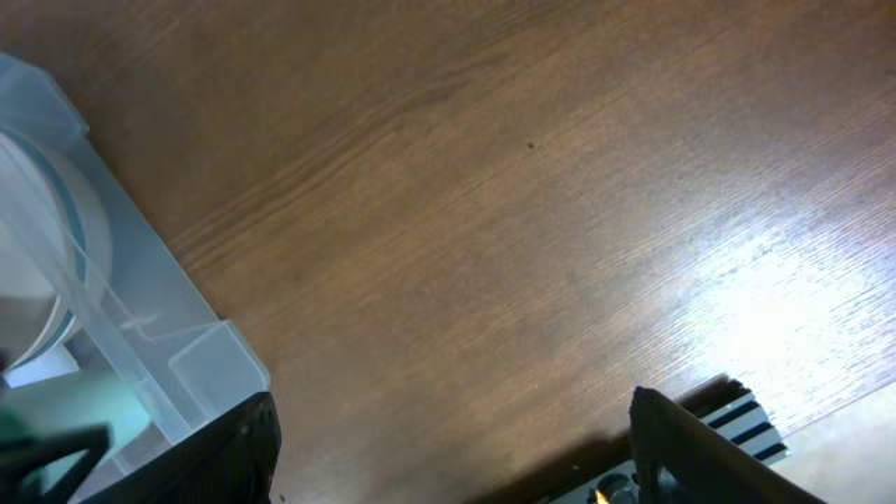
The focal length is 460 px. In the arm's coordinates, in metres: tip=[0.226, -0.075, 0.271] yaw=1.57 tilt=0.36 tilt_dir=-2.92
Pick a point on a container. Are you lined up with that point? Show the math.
Container: pixel (154, 335)
Going straight down, the gripper lands at: (474, 266)
Offset right in the picture ≈ -0.285 m
Offset up in the picture ≈ -0.066 m
Picture right, in the arm's axes = (cos(yaw), sin(yaw)) = (cos(1.57), sin(1.57)) = (0.001, 1.000)
Picture up, in the arm's axes = (-sin(yaw), cos(yaw)) = (-1.000, 0.001)
Move = offset right · picture right + offset up · picture up = -0.285 · (0.001, 1.000) + (-0.066) · (-1.000, 0.001) = (0.066, -0.285) m
Target = tip + move = (0.226, -0.075) + (0.066, -0.285) = (0.292, -0.360) m
Length of the move = √(0.066² + (-0.285)²) = 0.293 m
Lined up (within 0.02 m)? 0.293 ≥ 0.02, so no
